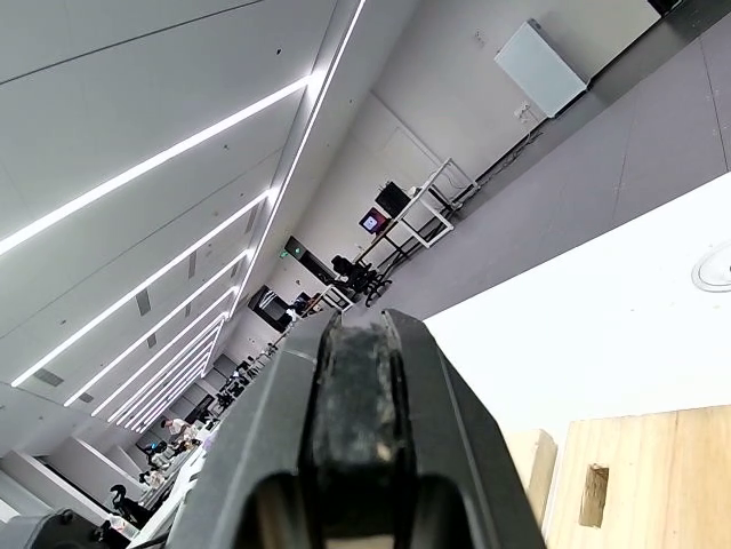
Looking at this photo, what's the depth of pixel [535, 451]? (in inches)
9.6 inches.
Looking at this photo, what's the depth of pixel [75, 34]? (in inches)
67.3 inches.
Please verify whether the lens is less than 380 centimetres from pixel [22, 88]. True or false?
True.
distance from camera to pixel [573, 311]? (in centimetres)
35.4 centimetres.
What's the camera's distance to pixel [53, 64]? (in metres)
1.727 metres.
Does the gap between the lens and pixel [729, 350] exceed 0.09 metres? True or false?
True.
